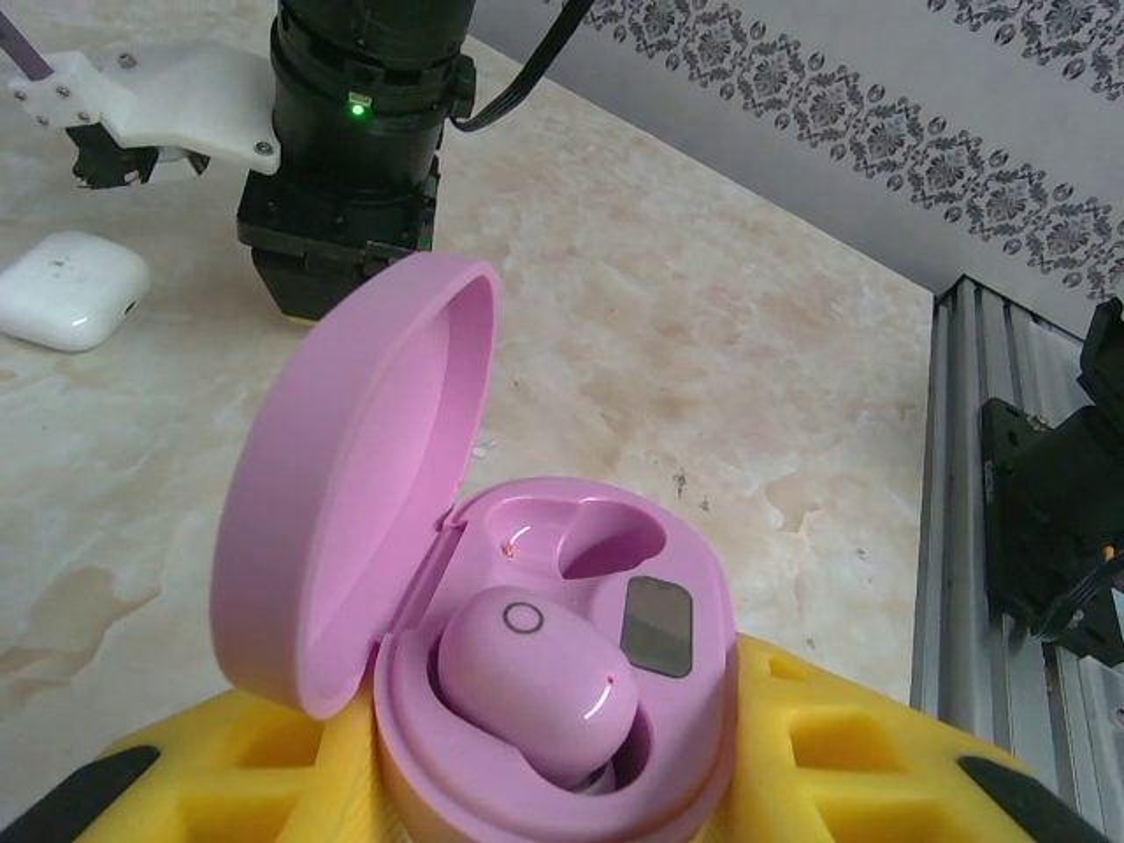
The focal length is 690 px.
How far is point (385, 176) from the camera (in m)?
0.24
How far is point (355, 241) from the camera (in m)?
0.24
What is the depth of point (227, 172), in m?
0.39
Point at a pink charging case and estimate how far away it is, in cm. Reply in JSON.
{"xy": [703, 738], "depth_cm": 6.9}
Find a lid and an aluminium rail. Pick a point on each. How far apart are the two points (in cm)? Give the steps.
Lid: pixel (352, 510), depth ≈ 7.8 cm
Aluminium rail: pixel (965, 527), depth ≈ 39.0 cm
Gap across the image ≈ 26.3 cm
Depth gap = 39.0 - 7.8 = 31.2 cm
Distance = √(gap across the image² + depth gap²) = √(26.3² + 31.2²) = 40.8 cm
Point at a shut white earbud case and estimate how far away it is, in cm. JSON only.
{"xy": [71, 290], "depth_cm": 27.0}
